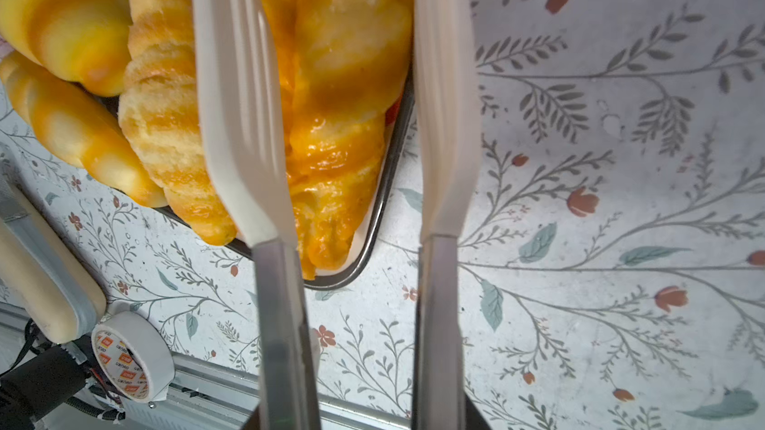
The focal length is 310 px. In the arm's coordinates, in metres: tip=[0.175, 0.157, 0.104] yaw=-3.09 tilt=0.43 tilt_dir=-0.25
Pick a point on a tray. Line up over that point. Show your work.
Tray: pixel (362, 255)
Where the gripper would land: (429, 256)
Gap right in the picture ≈ -0.033 m
Gap up in the picture ≈ 0.004 m
Picture right, in the arm's axes = (cos(yaw), sin(yaw)) = (cos(-3.09), sin(-3.09)) = (-0.999, -0.052)
Picture up, in the arm's axes = (-sin(yaw), cos(yaw)) = (0.052, -0.999)
Move = gap right × picture right + gap up × picture up = -0.033 × (-0.999, -0.052) + 0.004 × (0.052, -0.999) = (0.033, -0.002) m
New position = tip + move = (0.175, 0.157) + (0.033, -0.002) = (0.208, 0.155) m
Length of the move = √(0.033² + (-0.002)²) = 0.033 m
Lined up to begin with (within 0.02 m)? 0.033 ≥ 0.02, so no
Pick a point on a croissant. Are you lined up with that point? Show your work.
Croissant: pixel (171, 140)
Where the gripper would land: (429, 256)
Gap right in the picture ≈ -0.124 m
Gap up in the picture ≈ 0.061 m
Picture right, in the arm's axes = (cos(yaw), sin(yaw)) = (cos(-3.09), sin(-3.09)) = (-0.999, -0.052)
Picture up, in the arm's axes = (-sin(yaw), cos(yaw)) = (0.052, -0.999)
Move = gap right × picture right + gap up × picture up = -0.124 × (-0.999, -0.052) + 0.061 × (0.052, -0.999) = (0.127, -0.054) m
New position = tip + move = (0.175, 0.157) + (0.127, -0.054) = (0.302, 0.103) m
Length of the move = √(0.127² + (-0.054)²) = 0.138 m
Lined up (within 0.02 m)? 0.138 ≥ 0.02, so no
